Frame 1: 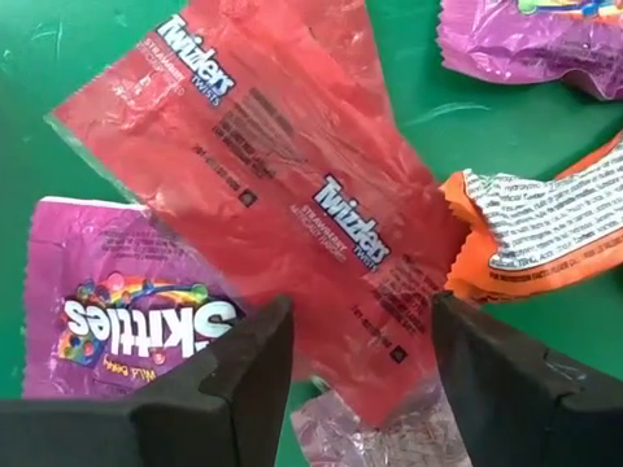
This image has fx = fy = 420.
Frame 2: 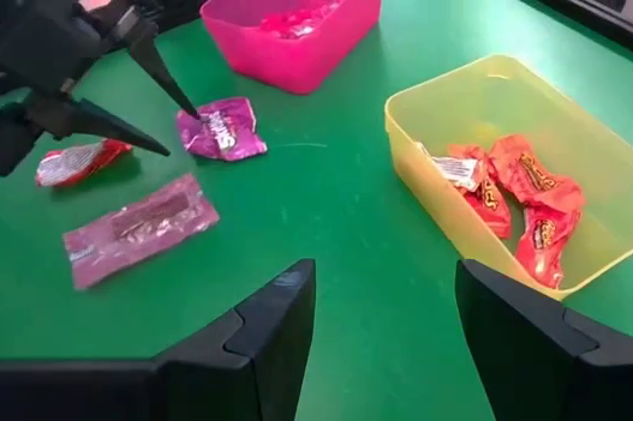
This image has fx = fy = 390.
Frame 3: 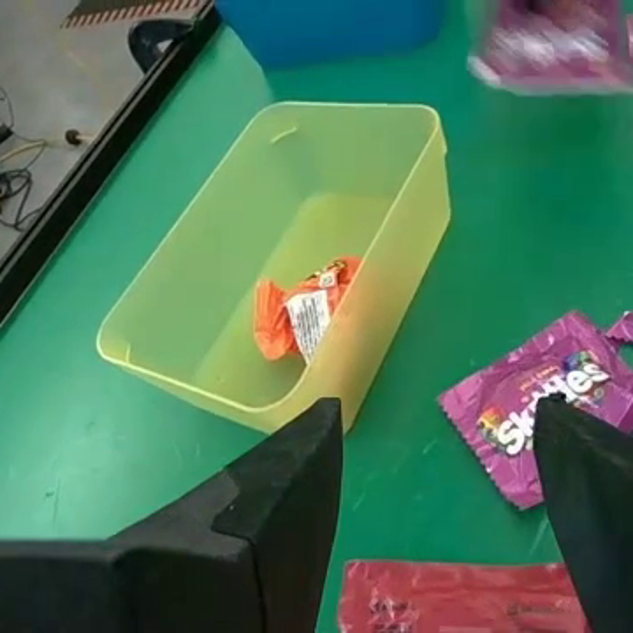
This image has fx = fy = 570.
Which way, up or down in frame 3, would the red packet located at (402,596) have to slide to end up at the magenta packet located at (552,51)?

up

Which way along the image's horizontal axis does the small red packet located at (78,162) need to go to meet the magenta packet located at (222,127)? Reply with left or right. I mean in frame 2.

right

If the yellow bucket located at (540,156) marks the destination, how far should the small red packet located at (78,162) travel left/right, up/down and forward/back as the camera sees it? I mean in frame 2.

40.0 cm to the right, 0.3 cm up, 1.1 cm back

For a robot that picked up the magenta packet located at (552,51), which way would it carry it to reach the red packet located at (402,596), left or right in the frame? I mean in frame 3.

left

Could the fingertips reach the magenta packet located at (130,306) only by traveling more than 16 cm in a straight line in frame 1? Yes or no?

no

